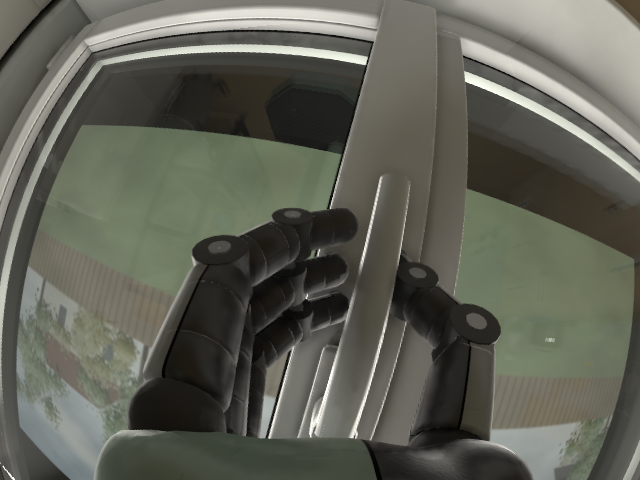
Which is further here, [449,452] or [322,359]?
[322,359]

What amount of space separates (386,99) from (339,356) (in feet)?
0.589

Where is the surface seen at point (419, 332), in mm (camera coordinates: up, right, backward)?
(-36, 39, -99)

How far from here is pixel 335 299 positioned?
133 millimetres

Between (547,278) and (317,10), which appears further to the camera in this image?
(547,278)

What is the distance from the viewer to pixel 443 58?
229 millimetres

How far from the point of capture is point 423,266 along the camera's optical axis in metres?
0.117

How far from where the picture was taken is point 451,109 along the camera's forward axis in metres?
0.212

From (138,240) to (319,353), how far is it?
235.3 cm

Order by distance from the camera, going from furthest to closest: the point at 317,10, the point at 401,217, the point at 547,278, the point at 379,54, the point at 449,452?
the point at 547,278
the point at 317,10
the point at 379,54
the point at 401,217
the point at 449,452

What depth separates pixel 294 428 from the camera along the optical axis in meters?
0.137

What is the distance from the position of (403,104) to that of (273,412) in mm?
248

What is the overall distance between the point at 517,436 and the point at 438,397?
2681mm

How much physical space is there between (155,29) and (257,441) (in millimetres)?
463

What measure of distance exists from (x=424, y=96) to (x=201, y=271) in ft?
0.674

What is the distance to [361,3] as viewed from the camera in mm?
224

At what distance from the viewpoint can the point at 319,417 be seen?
10.0cm

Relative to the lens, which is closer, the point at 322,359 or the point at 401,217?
the point at 401,217

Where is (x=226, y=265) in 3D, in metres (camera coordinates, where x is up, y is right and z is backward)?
(-0.007, -0.025, -0.071)

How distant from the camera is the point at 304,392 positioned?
0.468ft

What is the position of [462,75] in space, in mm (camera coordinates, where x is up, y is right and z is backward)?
(170, 147, -223)

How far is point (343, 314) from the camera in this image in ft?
0.432

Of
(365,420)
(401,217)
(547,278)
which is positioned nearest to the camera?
(401,217)
